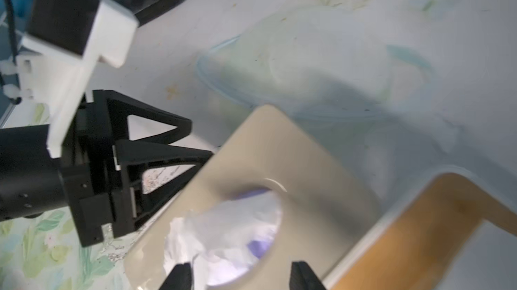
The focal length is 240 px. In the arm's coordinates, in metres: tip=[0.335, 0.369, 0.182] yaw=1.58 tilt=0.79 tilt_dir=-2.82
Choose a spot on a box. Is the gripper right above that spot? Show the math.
Box: at (276, 157)
Going straight down, the gripper lands at: (264, 247)
Offset right in the picture ≈ 0.011 m
Offset up in the picture ≈ 0.057 m
Picture right, in the arm's axes = (cos(yaw), sin(yaw)) = (cos(1.58), sin(1.58)) = (-0.009, 1.000)
Picture up, in the arm's axes = (-sin(yaw), cos(yaw)) = (-1.000, -0.009)
Move = offset right * picture right + offset up * picture up = 0.011 * (-0.009, 1.000) + 0.057 * (-1.000, -0.009) = (-0.057, 0.010) m
New position = tip + move = (0.335, 0.369) + (-0.057, 0.010) = (0.278, 0.379) m
Length of the move = sqrt((-0.057)^2 + 0.010^2) = 0.058 m
Lined up (within 0.02 m)? 0.058 >= 0.02, so no
